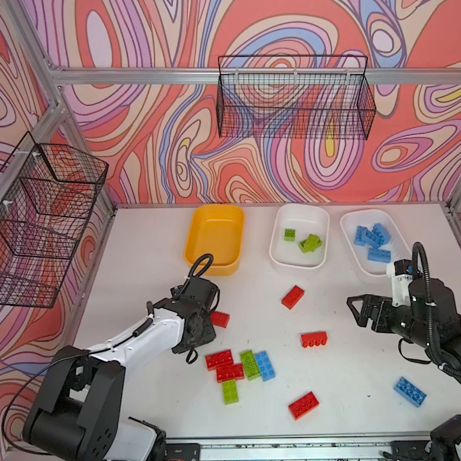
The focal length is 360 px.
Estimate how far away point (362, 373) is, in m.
0.880
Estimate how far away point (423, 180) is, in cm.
122.5
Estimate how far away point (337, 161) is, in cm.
116.9
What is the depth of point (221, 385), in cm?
84.0
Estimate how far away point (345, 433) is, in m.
0.794
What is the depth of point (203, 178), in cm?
120.9
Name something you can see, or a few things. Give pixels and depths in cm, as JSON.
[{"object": "blue lego brick", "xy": [362, 236], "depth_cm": 111.4}, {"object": "blue lego brick", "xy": [377, 255], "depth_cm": 108.5}, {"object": "small green lego brick", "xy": [313, 242], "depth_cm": 108.9}, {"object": "blue lego brick", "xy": [376, 239], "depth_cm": 111.6}, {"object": "red lego brick", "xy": [290, 301], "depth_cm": 99.0}, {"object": "green lego brick", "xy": [230, 388], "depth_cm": 83.3}]
